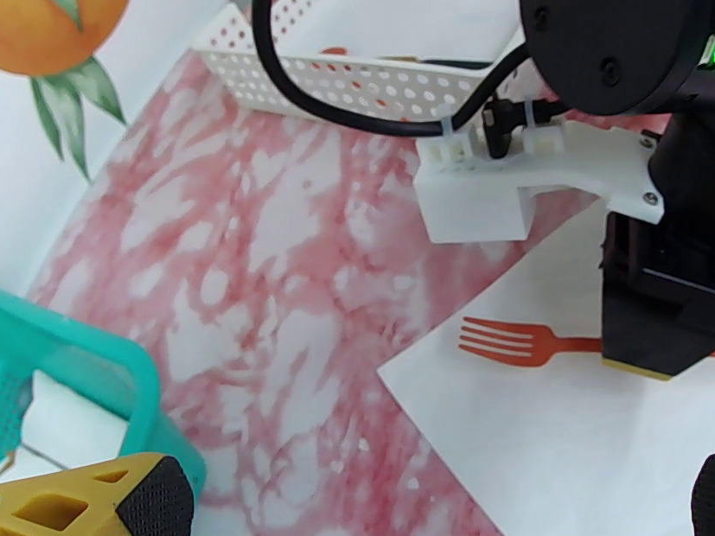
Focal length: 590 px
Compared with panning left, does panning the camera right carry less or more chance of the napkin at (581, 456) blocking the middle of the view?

More.

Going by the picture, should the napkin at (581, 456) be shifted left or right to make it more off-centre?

Right.

